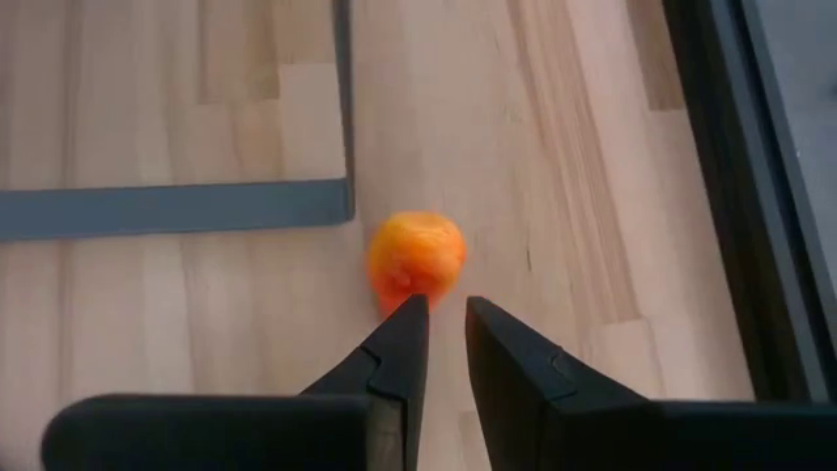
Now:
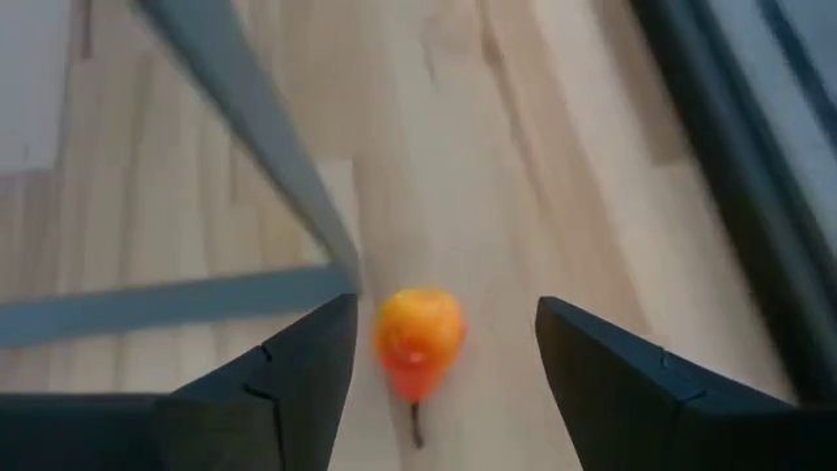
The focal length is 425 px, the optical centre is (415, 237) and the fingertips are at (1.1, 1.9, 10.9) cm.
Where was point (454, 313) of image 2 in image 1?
[456, 241]
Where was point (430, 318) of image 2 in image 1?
[432, 245]
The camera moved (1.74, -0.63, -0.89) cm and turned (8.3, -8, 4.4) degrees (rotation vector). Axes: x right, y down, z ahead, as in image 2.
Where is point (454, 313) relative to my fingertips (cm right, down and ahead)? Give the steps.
In image 1: (456, 241)
Lens distortion: small
With the camera's turn undone = (456, 241) rotated by (-8.3, 8, -4.4) degrees = (521, 298)
Disparity in x = 521 − 454 = 67 px
Pixels from centre = 521 − 415 = 106 px
Depth = (focal length × move right − pixels from centre × move ahead) ÷ disparity = (425 × 1.74 − 106 × (-0.89)) ÷ 67 = (739.5 − (-94.34)) ÷ 67 = 833.84 ÷ 67 = 12.4 cm
Right of the camera = (x − centre x) × depth ÷ focal length = (454 − 415) × 12.4 ÷ 425 = 1.1 cm
Down from the camera = (y − centre y) × depth ÷ focal length = (313 − 237) × 12.4 ÷ 425 = 2.2 cm
From the fingertips = (right, down, depth) − fingertips = (1.1, 2.2, 12.4) − (1.1, 1.9, 10.9) = (0.0, 0.3, 1.5) cm
If I closed now, would that point be between the fingertips? maybe
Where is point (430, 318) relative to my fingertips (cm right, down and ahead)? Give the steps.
In image 1: (432, 245)
Lens distortion: small
With the camera's turn undone = (432, 245) rotated by (-8.3, 8, -4.4) degrees = (496, 304)
Disparity in x = 496 − 430 = 66 px
Pixels from centre = 496 − 415 = 81 px
Depth = (focal length × move right − pixels from centre × move ahead) ÷ disparity = (425 × 1.74 − 81 × (-0.89)) ÷ 66 = (739.5 − (-72.09)) ÷ 66 = 811.59 ÷ 66 = 12.3 cm
Right of the camera = (x − centre x) × depth ÷ focal length = (430 − 415) × 12.3 ÷ 425 = 0.4 cm
Down from the camera = (y − centre y) × depth ÷ focal length = (318 − 237) × 12.3 ÷ 425 = 2.3 cm
From the fingertips = (right, down, depth) − fingertips = (0.4, 2.3, 12.3) − (1.1, 1.9, 10.9) = (-0.7, 0.4, 1.4) cm
If I closed now, would that point be between the fingertips? maybe
